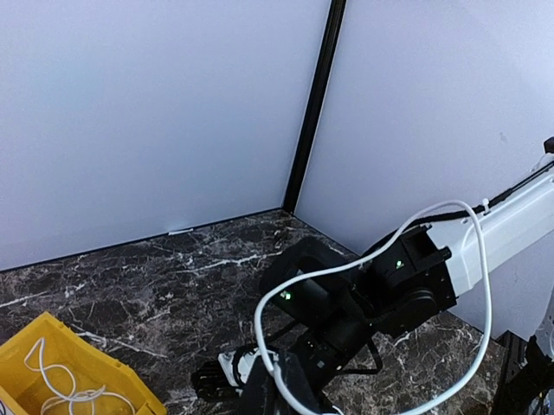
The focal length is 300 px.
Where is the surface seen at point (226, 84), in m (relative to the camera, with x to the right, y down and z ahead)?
(-0.094, -0.269, 0.599)

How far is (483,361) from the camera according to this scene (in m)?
0.42

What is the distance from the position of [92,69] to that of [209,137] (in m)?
0.30

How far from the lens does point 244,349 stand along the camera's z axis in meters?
0.25

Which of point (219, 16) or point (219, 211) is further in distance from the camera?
point (219, 211)

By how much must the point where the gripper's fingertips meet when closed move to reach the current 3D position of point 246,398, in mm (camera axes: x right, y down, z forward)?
(-9, -5, -26)

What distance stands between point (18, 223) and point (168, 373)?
37.6cm

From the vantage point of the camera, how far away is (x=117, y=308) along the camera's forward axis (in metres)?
0.41

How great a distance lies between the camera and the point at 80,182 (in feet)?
1.54

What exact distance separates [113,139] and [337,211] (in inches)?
23.56

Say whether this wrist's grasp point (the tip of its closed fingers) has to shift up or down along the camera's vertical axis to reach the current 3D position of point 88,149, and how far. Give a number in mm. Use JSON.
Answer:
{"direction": "up", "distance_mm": 161}

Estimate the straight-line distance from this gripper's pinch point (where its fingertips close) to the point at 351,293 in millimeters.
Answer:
164

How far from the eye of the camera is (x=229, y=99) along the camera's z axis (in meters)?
0.63

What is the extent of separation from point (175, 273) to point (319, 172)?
506mm

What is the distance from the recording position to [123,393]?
263mm

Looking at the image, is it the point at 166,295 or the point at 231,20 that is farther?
the point at 231,20

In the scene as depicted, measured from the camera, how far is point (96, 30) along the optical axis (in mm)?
368

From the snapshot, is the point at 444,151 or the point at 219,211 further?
the point at 219,211

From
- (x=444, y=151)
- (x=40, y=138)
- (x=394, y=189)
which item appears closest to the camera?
(x=40, y=138)

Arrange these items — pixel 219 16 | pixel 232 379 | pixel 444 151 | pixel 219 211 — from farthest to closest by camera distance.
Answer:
pixel 219 211 → pixel 444 151 → pixel 219 16 → pixel 232 379

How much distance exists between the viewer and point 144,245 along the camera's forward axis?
1.863ft

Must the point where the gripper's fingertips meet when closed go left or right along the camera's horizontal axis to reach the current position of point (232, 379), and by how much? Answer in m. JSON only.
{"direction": "left", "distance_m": 0.034}

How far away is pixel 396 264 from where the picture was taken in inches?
9.47

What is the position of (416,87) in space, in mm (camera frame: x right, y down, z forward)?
(346, -286, 603)

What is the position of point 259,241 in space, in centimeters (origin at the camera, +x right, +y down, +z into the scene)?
(-2.5, 7.5, 68.0)

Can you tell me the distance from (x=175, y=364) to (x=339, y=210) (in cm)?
60.4

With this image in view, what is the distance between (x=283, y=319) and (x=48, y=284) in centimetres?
41.1
